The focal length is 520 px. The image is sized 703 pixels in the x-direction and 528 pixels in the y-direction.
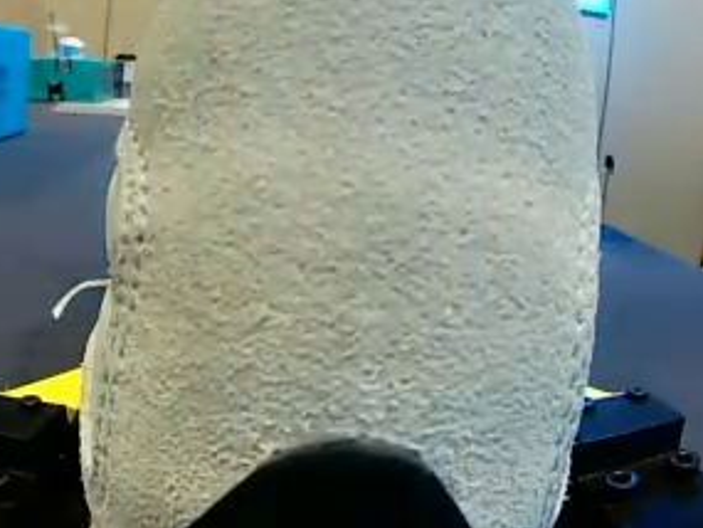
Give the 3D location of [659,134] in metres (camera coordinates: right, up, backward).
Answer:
(1.546, 0.566, -2.214)

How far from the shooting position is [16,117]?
0.556 m

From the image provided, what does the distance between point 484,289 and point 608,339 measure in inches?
8.35

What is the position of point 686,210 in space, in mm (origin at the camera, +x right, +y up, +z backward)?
(1781, 195, -2350)

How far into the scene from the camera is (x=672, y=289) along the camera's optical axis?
303 mm

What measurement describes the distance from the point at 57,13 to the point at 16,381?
8.342ft

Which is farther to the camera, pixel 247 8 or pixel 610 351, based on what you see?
pixel 610 351

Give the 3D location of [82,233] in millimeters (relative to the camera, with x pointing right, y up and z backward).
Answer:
(-162, 14, -286)

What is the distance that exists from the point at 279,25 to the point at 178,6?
0.014 meters

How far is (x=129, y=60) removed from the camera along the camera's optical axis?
5.290ft

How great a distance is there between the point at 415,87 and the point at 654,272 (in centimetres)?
35.7

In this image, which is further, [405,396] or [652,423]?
[652,423]

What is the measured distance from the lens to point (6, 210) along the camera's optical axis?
29.3 centimetres

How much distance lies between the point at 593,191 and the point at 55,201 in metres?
0.366

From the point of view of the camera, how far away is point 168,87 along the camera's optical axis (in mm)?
56

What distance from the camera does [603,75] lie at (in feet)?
6.957

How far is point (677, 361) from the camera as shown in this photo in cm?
21.1

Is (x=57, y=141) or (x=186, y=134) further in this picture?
(x=57, y=141)

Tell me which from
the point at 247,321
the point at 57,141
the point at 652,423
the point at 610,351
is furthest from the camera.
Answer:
the point at 57,141

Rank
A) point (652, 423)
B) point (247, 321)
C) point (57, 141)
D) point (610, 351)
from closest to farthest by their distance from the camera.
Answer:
point (247, 321), point (652, 423), point (610, 351), point (57, 141)

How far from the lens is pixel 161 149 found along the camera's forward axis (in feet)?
0.183

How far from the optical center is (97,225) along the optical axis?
304 mm
